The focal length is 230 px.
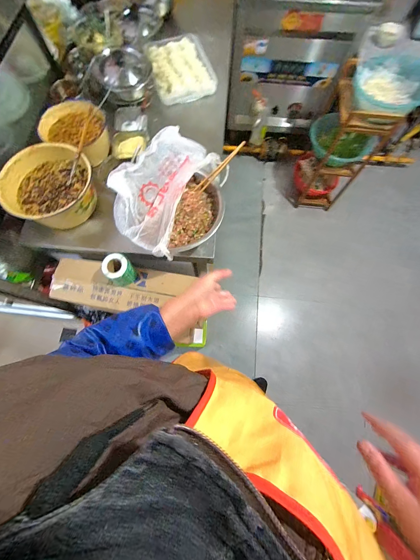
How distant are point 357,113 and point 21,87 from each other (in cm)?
134.0

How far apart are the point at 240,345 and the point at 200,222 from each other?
0.86m

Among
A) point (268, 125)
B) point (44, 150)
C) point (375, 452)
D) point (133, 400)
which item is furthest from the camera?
point (268, 125)

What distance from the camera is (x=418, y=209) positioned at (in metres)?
1.69

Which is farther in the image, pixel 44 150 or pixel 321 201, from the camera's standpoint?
pixel 321 201

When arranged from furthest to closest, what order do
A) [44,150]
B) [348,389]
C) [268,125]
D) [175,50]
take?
[268,125]
[348,389]
[175,50]
[44,150]

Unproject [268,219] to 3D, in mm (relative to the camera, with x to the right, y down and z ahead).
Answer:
(421, -431, 1654)

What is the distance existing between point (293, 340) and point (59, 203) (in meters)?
1.36

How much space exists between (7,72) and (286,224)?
1.54m

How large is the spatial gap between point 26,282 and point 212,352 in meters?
0.92

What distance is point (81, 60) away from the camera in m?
0.81

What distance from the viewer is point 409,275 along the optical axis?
1.71 meters

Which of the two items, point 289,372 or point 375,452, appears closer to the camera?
point 375,452

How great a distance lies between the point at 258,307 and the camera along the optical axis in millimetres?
1416

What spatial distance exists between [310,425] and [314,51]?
1.99m

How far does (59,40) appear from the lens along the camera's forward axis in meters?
0.95

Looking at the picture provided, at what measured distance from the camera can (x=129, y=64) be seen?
2.613ft

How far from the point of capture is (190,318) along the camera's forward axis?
0.44m

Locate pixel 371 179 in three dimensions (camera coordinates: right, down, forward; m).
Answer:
(1.260, -0.781, 1.792)

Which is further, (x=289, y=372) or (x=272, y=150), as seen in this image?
(x=272, y=150)

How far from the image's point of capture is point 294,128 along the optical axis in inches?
61.37

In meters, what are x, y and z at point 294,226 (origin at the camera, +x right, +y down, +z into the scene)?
(0.608, -0.382, 1.661)

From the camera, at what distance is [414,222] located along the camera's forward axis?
1722 millimetres
